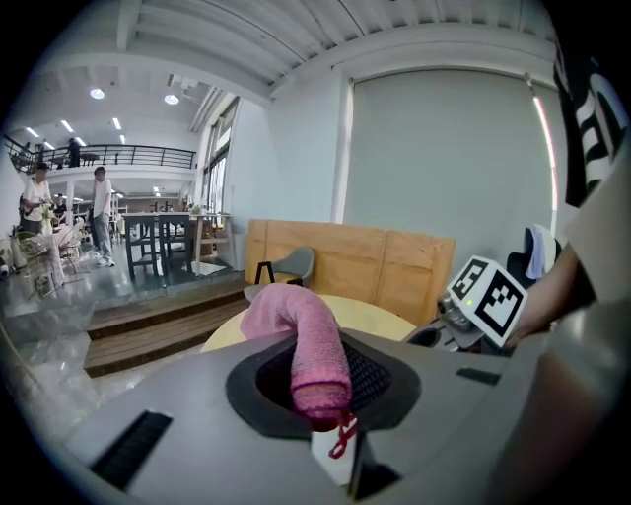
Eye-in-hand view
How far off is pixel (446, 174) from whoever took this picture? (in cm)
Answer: about 78.9 cm
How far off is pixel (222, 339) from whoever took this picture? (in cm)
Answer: about 28.8 cm
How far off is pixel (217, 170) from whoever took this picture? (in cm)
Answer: about 341.2 cm
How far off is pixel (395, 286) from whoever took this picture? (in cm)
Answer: about 87.9 cm
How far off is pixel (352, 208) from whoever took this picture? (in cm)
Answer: about 124.3 cm
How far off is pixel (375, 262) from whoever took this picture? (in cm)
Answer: about 95.1 cm
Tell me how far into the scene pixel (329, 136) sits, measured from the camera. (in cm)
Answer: about 109.6 cm
